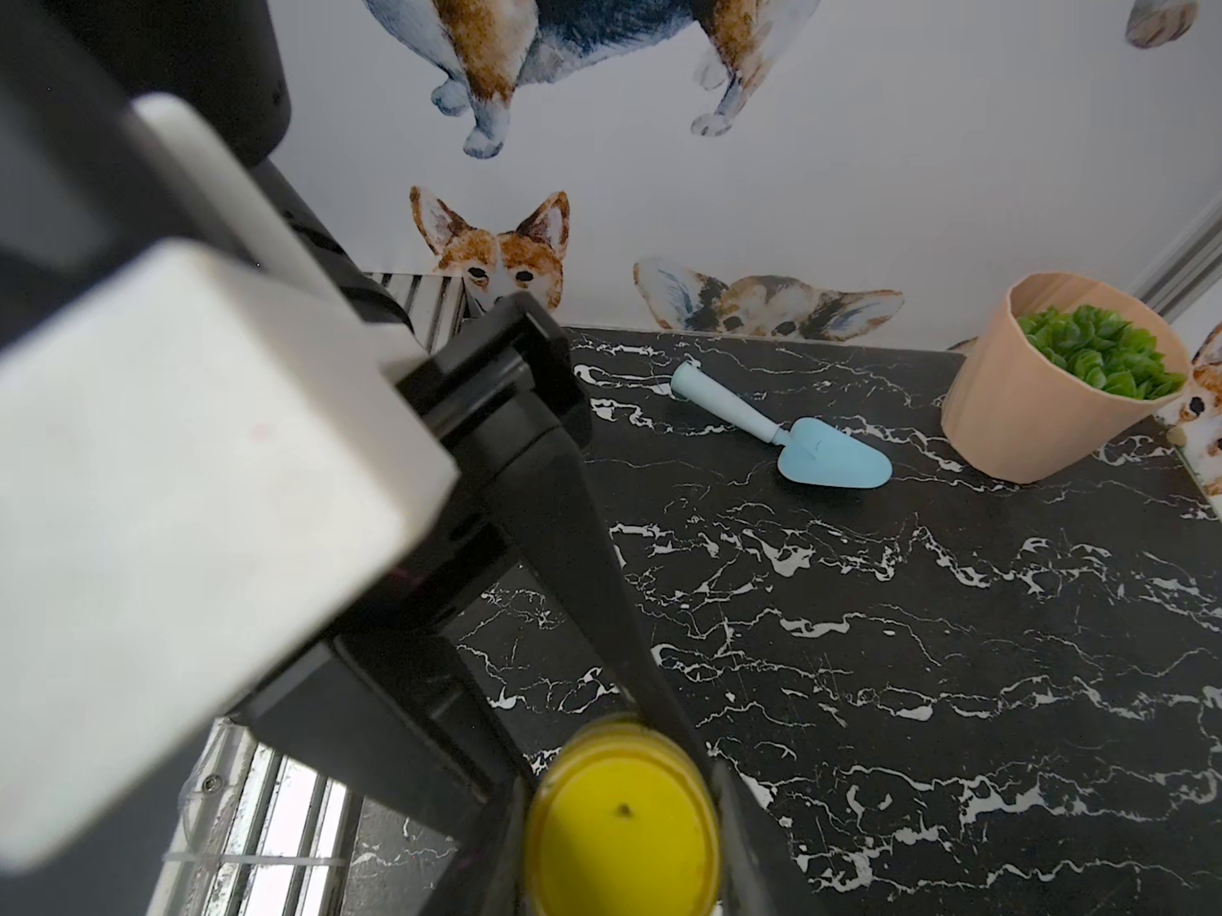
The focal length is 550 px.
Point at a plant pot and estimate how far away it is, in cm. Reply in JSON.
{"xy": [1024, 416], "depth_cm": 42.0}
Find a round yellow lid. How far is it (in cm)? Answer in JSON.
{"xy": [622, 861], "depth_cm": 8.9}
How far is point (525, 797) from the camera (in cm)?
9.2
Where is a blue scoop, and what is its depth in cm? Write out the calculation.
Pixel: (823, 457)
Edge pixels: (670, 382), (877, 486)
Span in the image = sqrt((877 - 670)^2 + (486 - 382)^2) = 232 px
Real span: about 19.1 cm
Depth = focal length * real span / span in the image = 550 * 19.1 / 232 = 45.3 cm
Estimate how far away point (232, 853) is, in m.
0.299
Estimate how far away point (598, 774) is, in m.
0.091
